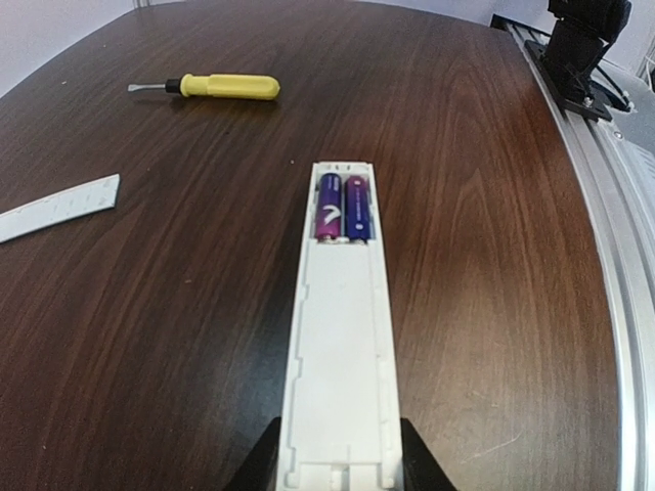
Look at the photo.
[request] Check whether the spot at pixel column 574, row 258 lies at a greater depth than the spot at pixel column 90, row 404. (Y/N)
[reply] Y
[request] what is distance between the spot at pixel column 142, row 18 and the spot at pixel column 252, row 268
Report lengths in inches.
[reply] 22.5 inches
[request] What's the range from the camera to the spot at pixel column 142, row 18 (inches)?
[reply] 16.8 inches
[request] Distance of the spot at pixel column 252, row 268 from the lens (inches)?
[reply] 6.1 inches
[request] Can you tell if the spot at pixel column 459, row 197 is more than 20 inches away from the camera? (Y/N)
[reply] N
